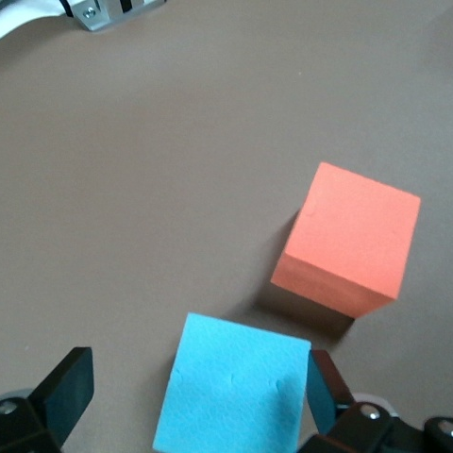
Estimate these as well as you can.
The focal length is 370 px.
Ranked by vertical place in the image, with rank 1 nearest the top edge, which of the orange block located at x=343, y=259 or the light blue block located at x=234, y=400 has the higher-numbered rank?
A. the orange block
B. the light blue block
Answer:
B
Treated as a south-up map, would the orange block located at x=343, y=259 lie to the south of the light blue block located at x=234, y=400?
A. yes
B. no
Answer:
A
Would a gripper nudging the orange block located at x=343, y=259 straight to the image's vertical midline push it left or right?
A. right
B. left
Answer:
B
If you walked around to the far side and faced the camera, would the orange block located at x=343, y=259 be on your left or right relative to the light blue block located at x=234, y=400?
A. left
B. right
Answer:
A
